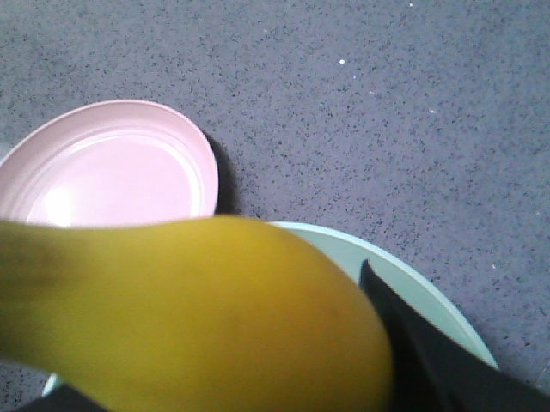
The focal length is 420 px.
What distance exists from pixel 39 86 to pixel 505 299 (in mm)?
447

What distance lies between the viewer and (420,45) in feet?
1.25

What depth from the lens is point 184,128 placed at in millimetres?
343

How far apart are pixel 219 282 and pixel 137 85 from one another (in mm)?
384

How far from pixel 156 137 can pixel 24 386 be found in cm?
20.4

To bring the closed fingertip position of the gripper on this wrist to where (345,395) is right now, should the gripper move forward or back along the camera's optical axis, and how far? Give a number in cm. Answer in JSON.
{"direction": "back", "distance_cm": 5.0}

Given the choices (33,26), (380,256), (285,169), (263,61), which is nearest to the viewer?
(380,256)

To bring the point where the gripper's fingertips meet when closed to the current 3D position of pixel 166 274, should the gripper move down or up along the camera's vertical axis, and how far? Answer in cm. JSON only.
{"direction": "up", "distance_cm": 2.0}

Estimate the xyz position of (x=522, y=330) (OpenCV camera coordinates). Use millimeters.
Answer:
(152, 82, 260)

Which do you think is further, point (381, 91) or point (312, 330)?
point (381, 91)

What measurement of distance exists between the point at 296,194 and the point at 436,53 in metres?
0.18

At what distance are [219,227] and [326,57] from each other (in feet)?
1.15

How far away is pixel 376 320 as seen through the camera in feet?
0.28

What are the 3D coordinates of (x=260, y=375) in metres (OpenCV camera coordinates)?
(-0.002, 0.026, 0.060)

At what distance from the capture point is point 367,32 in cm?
40.0

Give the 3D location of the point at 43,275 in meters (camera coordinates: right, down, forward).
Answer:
(-0.031, 0.011, 0.058)

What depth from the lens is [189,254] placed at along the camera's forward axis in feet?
0.22

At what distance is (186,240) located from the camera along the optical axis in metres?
0.07

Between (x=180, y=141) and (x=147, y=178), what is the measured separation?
0.04 metres

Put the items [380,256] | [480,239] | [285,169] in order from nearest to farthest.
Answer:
1. [380,256]
2. [480,239]
3. [285,169]

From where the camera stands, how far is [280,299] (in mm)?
65

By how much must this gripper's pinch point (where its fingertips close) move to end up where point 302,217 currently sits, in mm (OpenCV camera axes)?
(19, -16, 200)

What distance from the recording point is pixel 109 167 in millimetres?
359

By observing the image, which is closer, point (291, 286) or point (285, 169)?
point (291, 286)

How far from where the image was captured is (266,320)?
0.207 feet

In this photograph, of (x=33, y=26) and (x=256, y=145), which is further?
(x=33, y=26)

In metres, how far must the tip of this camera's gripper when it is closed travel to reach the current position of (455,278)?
0.20
